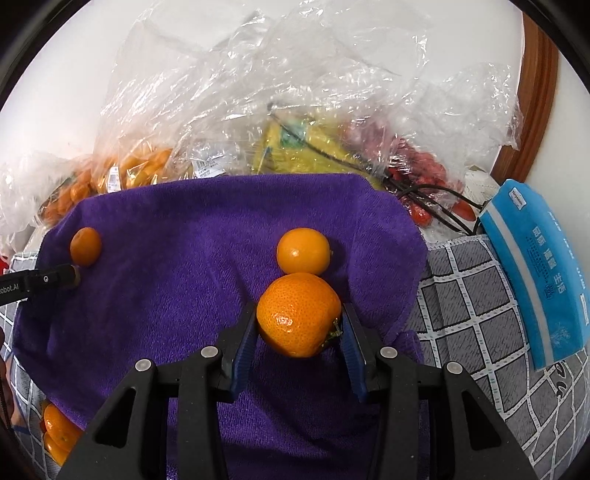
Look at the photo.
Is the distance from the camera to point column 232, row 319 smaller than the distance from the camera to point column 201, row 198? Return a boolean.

True

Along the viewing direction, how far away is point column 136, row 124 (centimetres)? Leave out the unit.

20.1

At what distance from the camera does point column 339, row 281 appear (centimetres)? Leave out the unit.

14.5

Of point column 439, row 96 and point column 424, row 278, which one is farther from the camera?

point column 439, row 96

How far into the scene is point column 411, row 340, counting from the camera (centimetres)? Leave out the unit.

8.6

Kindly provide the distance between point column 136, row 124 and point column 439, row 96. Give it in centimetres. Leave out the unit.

39.7

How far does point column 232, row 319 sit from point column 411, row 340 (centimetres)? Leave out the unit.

10.2

